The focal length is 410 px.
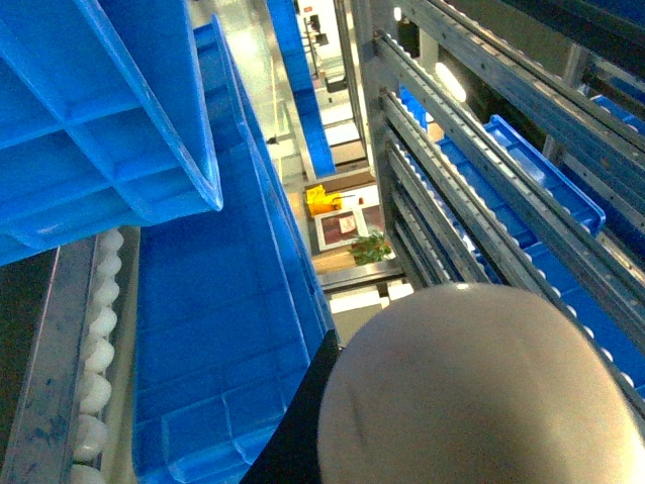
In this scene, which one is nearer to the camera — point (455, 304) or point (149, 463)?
point (455, 304)

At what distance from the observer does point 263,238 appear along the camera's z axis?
1.485 ft

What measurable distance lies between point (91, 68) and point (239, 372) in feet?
0.949

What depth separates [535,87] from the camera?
454 mm

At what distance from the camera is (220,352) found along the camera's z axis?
372mm

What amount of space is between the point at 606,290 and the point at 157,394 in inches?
18.96

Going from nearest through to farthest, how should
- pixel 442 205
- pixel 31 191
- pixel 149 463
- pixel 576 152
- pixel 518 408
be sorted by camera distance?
pixel 518 408, pixel 31 191, pixel 149 463, pixel 576 152, pixel 442 205

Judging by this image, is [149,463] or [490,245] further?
[490,245]

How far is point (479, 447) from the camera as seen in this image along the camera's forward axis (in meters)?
0.062

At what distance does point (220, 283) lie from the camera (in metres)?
0.424

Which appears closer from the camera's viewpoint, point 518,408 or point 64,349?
point 518,408

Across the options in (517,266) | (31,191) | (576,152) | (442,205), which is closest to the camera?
(31,191)

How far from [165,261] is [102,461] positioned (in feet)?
0.683

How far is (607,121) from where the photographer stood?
1.327 feet

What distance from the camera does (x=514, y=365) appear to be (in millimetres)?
67

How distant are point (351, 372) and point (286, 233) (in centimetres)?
64.4

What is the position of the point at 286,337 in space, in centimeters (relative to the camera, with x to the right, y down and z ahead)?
(-3.2, 8.7, 36.7)

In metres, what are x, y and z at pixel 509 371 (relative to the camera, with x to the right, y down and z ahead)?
(0.031, 0.022, 0.066)

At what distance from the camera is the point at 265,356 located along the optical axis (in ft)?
1.182

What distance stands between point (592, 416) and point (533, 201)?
54.2 centimetres

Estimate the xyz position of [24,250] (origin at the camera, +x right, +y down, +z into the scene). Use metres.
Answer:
(-0.124, 0.003, 0.171)

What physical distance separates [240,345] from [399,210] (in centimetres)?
99.1

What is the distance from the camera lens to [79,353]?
28.8cm
